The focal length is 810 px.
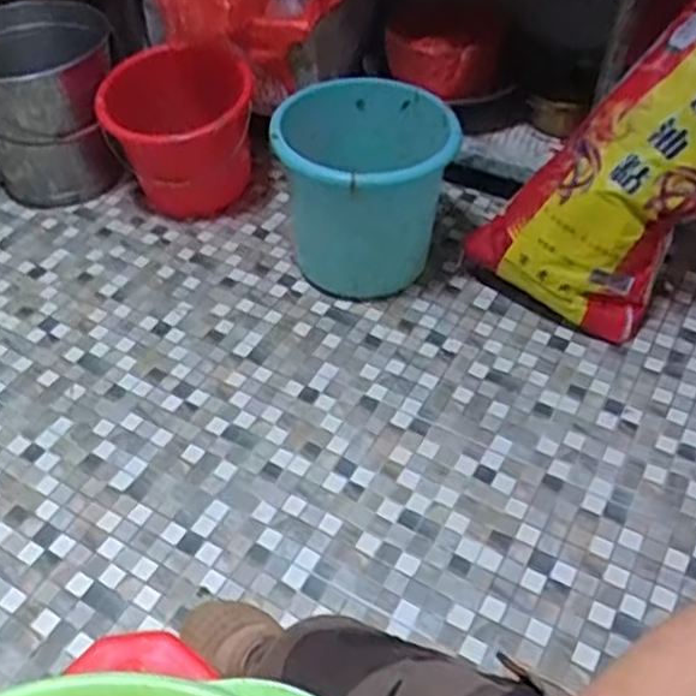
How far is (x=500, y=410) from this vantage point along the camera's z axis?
4.066ft

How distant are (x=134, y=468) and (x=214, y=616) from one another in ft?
0.936

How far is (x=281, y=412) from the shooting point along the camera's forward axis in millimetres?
1259

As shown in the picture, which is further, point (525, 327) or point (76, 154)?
point (76, 154)

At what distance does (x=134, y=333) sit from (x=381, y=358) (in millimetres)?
427

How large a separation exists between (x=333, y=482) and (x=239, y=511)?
13.8 centimetres

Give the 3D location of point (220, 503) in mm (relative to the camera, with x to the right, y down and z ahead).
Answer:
(-179, 217, 1148)

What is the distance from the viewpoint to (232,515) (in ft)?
3.736

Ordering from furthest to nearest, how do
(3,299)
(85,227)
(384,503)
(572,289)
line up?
(85,227) > (3,299) > (572,289) > (384,503)

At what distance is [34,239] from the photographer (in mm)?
1549

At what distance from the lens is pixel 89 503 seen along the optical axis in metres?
1.156

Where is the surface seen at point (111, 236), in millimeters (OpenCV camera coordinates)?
(-456, -215, 1554)

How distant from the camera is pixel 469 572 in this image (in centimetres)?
106.8

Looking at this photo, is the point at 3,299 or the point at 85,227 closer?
the point at 3,299

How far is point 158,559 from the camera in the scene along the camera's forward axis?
108.8cm

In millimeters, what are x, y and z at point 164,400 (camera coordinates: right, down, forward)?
(-289, 83, 1278)

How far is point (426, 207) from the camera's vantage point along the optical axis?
1.361m

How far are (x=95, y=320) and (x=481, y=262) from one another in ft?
2.206

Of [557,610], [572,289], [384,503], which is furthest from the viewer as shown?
[572,289]

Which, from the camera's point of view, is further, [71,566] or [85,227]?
[85,227]

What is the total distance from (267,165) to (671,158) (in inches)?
30.95

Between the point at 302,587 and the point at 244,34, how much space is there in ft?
3.258

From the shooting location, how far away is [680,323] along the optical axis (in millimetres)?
1356
